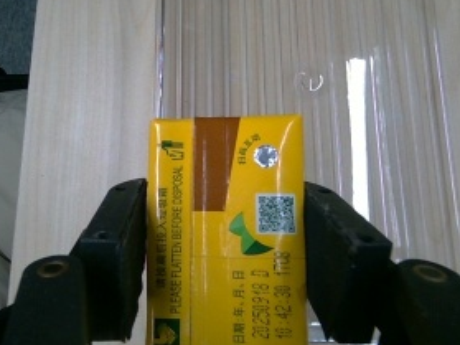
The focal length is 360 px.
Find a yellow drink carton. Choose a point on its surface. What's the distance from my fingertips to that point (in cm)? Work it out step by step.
Where the fingertips would meet: at (210, 200), depth ≈ 11.2 cm
Yellow drink carton: at (225, 246), depth ≈ 7.2 cm
Forward = object depth - fingertip depth = 7.2 - 11.2 = -4.0 cm
Right of the fingertips ≈ 0.0 cm
Down from the fingertips ≈ 0.7 cm
Straight-line distance = √(forward² + right² + down²) = √((-4.0)² + 0.0² + 0.7²) = 4.1 cm
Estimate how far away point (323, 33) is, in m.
0.220
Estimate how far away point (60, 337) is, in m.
0.048
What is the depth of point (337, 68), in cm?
21.5
